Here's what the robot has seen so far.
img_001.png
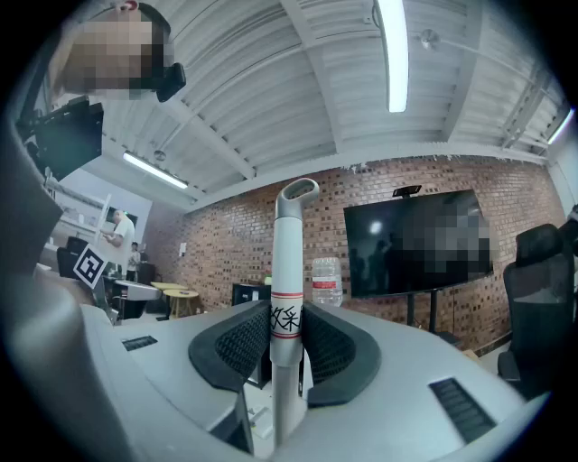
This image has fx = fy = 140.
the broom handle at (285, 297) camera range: 0.1m
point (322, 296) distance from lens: 1.0m
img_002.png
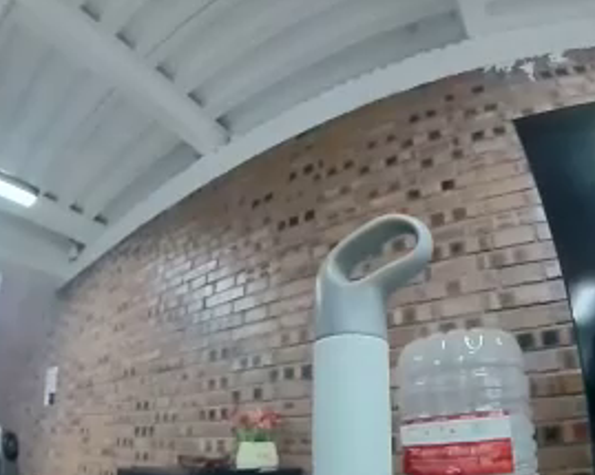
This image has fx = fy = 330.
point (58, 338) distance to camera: 2.6m
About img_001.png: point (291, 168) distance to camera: 2.0m
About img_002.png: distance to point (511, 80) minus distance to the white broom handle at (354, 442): 1.1m
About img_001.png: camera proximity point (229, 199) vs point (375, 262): Point (375, 262)
